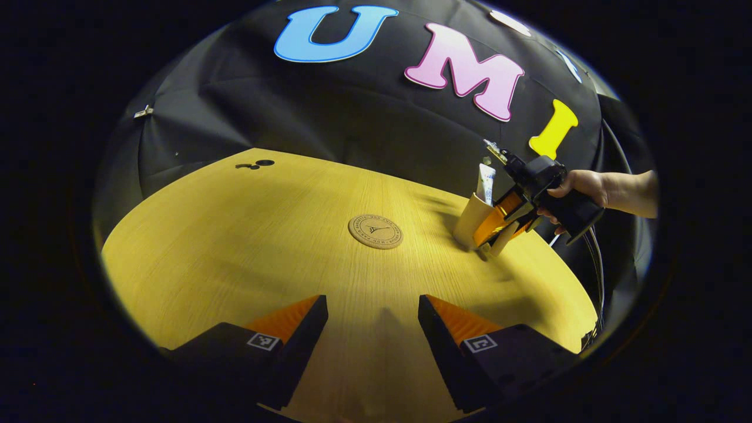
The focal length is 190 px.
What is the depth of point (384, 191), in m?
0.463
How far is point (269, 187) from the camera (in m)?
0.331
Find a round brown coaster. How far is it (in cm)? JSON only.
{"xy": [374, 230], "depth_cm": 30.4}
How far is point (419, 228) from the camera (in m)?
0.345
